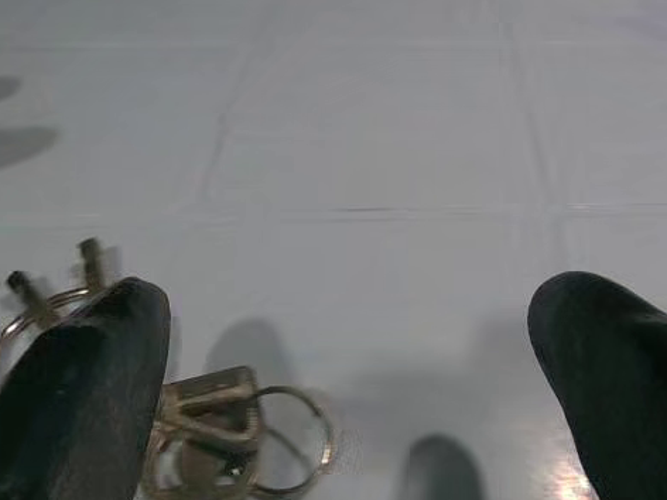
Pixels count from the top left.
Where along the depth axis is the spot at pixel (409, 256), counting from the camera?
Close to 0.154 metres.

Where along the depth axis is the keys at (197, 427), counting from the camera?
Close to 0.111 metres.

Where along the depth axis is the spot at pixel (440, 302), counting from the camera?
Close to 0.143 metres.

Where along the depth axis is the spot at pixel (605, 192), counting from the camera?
Close to 0.178 metres.

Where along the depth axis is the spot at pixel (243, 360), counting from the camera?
Close to 0.127 metres.

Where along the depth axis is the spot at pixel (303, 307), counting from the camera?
Close to 0.139 metres.

